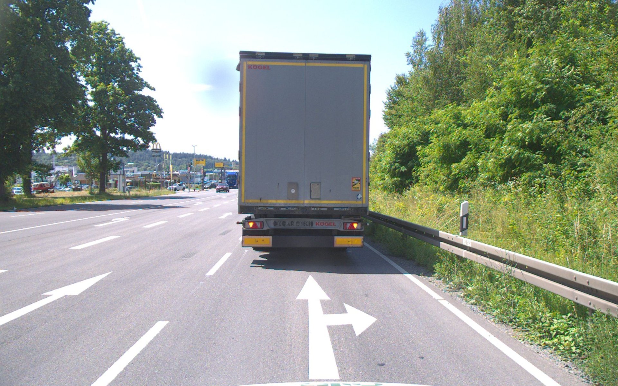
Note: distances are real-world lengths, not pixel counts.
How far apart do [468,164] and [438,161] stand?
6.20 ft

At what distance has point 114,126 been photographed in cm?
5795

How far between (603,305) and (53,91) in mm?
35633

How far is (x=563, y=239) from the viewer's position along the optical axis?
10.3 metres

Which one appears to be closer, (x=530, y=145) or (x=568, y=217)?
(x=568, y=217)

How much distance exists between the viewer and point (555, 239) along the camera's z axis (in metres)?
11.1

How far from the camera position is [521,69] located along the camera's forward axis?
1804 cm

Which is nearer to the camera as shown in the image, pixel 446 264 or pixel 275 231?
pixel 446 264

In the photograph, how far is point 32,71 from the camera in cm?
3346

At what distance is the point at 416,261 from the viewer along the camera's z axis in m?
11.1

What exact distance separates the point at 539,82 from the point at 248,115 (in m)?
10.8

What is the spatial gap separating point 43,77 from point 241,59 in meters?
26.6

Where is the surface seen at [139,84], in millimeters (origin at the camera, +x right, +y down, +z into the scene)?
(-18932, -10906, 56501)

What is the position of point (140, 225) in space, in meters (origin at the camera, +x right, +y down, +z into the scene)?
(-6.40, 1.24, 19.10)

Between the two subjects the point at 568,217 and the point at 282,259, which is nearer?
the point at 568,217

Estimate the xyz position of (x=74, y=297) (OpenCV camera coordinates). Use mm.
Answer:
(-3290, 1408, 7136)

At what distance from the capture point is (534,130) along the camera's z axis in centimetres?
1521

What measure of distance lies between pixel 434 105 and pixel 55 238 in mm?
29454

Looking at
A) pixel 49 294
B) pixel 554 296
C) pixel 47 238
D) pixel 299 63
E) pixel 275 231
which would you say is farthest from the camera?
pixel 47 238

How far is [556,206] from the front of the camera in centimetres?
1167

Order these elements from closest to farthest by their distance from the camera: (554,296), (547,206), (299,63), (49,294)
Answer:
(554,296) → (49,294) → (299,63) → (547,206)

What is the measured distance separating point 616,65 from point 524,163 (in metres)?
4.38

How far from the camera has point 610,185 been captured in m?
11.6
